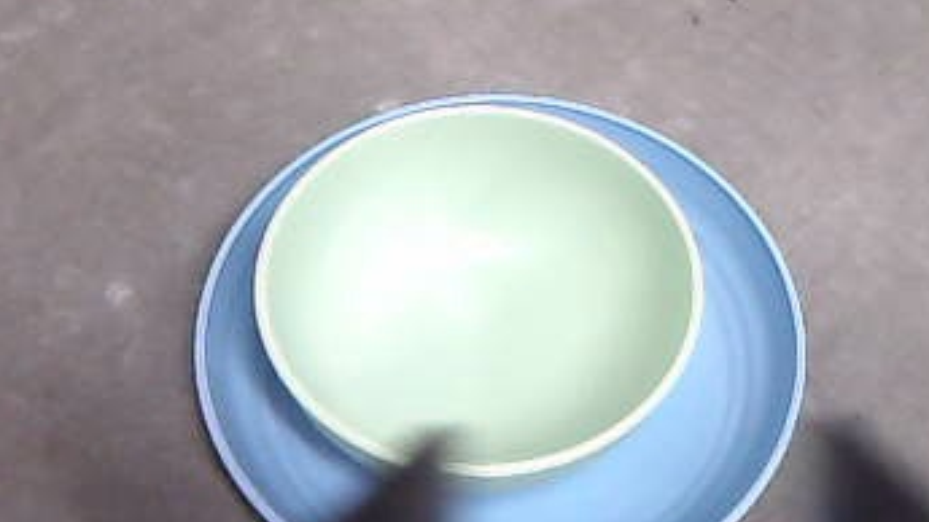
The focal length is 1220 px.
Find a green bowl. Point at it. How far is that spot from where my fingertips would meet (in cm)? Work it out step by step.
Where the fingertips would meet: pixel (649, 456), depth ≈ 12.3 cm
Green bowl: pixel (477, 270), depth ≈ 43.7 cm
Ahead = object depth − fingertip depth = 43.7 − 12.3 = 31.4 cm
Right of the fingertips ≈ -5.9 cm
Down from the fingertips ≈ 0.9 cm
Total distance = √(ahead² + right² + down²) = √(31.4² + (-5.9)² + 0.9²) = 32.0 cm
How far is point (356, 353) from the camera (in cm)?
40.8
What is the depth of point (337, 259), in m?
0.42
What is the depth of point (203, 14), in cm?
51.2
